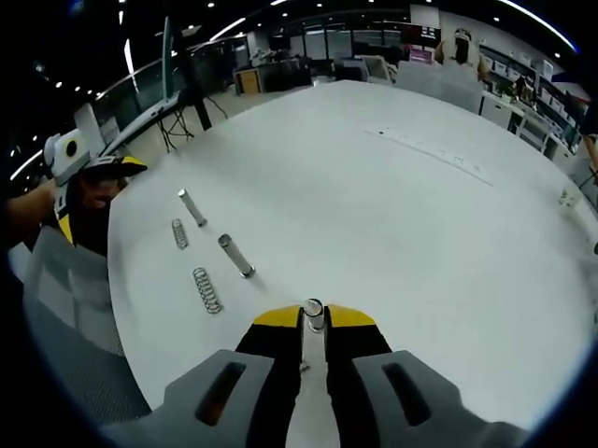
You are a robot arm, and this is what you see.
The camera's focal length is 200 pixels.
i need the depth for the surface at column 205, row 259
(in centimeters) 21.2 cm
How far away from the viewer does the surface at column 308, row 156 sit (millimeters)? 333 mm
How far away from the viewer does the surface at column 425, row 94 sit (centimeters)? 70.8 cm
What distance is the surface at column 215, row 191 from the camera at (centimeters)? 29.8 cm
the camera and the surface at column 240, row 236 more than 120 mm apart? Yes
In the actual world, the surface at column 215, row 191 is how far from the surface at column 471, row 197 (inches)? 16.2 in
